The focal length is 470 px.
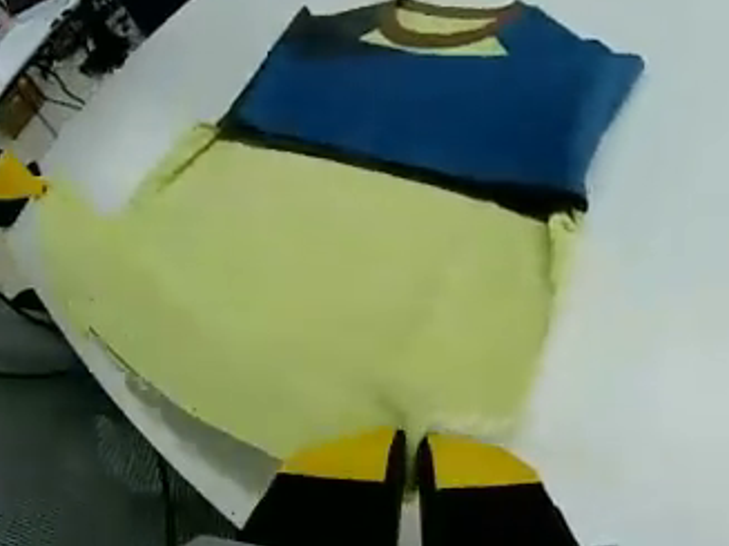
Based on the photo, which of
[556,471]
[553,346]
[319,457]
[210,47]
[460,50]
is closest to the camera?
[319,457]

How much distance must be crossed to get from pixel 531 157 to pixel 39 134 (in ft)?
12.31

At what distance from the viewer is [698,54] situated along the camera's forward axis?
0.857 ft

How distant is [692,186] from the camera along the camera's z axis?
0.734 ft

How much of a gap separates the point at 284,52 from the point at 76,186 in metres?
0.29

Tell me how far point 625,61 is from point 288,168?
0.25 m

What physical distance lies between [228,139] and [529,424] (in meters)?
0.32

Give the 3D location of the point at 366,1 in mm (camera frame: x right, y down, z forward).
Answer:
(-2, -284, 435)

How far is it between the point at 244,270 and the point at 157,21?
2.74m

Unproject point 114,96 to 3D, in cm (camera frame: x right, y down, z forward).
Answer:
(-35.0, -23.0, 55.0)

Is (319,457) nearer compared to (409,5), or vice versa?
(319,457)

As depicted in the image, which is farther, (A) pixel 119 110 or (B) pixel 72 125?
(B) pixel 72 125

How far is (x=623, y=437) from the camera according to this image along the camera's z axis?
18.5cm

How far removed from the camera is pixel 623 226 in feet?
0.76

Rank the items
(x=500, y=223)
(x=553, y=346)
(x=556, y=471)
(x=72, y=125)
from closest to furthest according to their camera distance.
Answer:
(x=556, y=471), (x=553, y=346), (x=500, y=223), (x=72, y=125)

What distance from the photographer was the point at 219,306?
0.891 feet

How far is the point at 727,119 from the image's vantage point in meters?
0.23

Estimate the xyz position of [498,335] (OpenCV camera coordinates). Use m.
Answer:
(0.064, 0.031, 0.221)

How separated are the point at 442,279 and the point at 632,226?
111mm

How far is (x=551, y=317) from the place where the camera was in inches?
8.85

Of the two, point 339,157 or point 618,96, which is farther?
point 339,157

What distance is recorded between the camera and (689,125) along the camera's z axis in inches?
9.46

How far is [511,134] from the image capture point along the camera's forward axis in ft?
0.89
